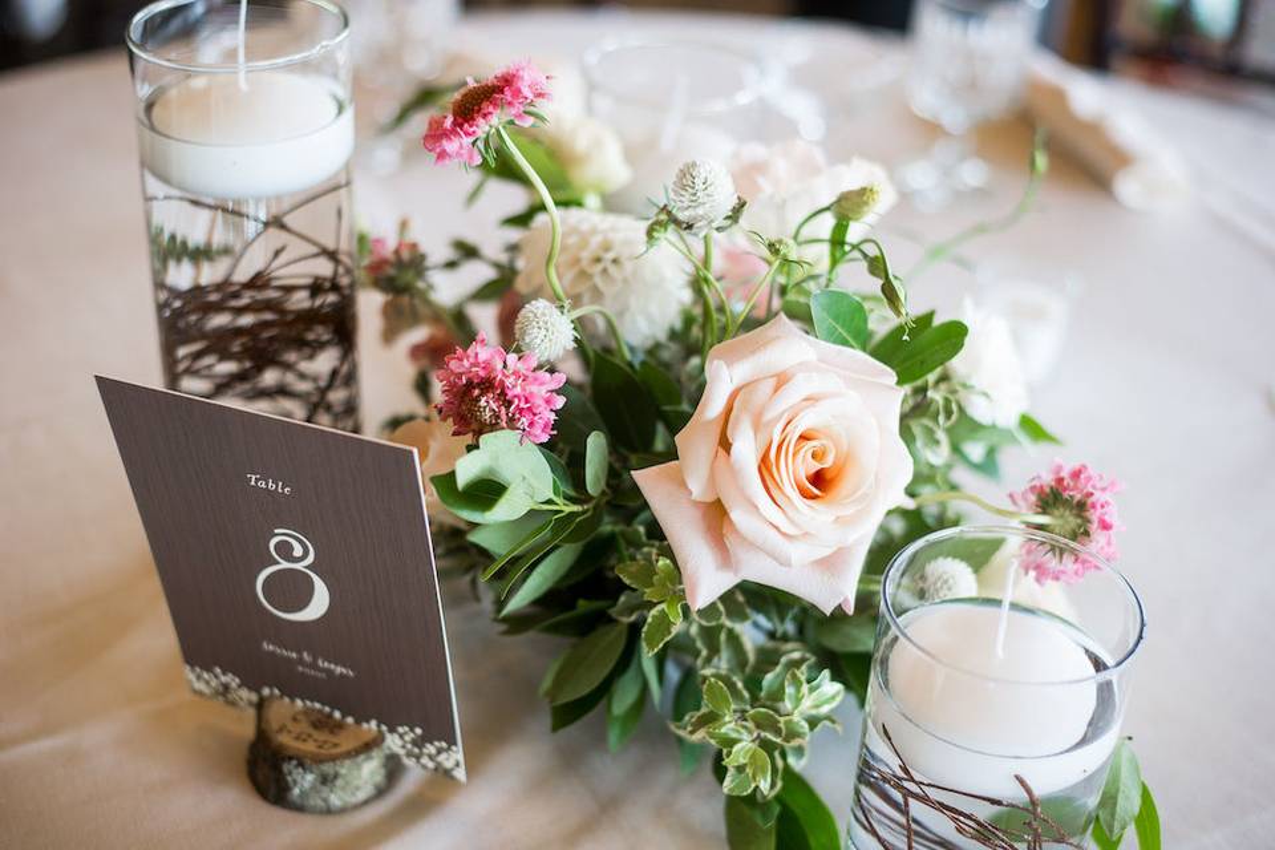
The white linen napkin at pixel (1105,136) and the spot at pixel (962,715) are six hundred seventy-four millimetres apart.
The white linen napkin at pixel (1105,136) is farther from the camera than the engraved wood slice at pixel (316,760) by four hundred eighty-two millimetres.
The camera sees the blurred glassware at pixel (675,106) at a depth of eight hundred fifty-two millimetres.
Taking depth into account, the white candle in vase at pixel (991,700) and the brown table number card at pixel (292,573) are two hundred sixty-eight millimetres apart.
